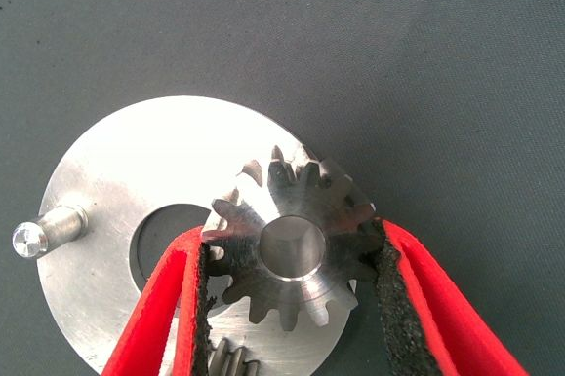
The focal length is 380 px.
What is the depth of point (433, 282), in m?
0.07
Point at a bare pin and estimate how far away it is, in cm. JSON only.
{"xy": [42, 232], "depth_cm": 13.6}
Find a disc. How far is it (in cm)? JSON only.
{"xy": [115, 190], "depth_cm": 15.5}
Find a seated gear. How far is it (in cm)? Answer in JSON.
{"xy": [228, 358], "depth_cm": 15.1}
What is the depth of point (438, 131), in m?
0.14
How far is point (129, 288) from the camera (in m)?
0.16
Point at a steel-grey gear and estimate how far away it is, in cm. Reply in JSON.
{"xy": [278, 190], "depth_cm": 8.5}
